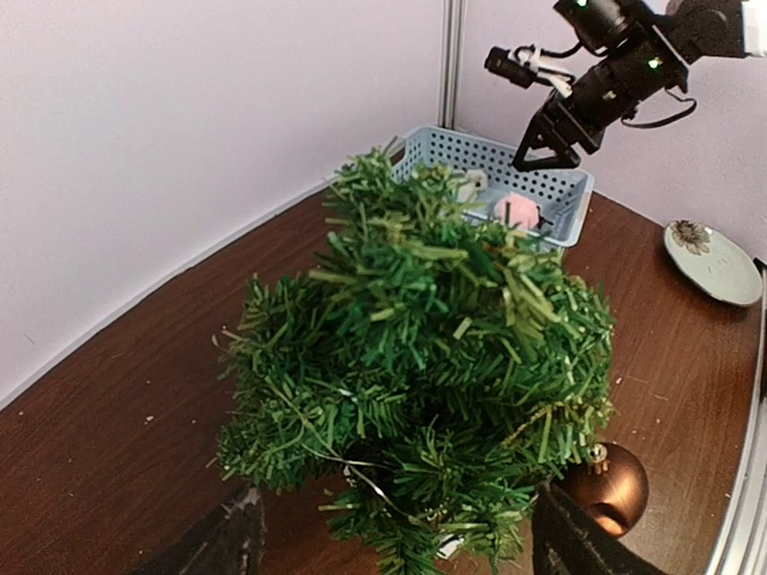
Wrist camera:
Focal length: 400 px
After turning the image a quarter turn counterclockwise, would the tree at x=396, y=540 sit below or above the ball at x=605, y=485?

below

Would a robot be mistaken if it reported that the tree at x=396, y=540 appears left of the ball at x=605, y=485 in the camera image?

no

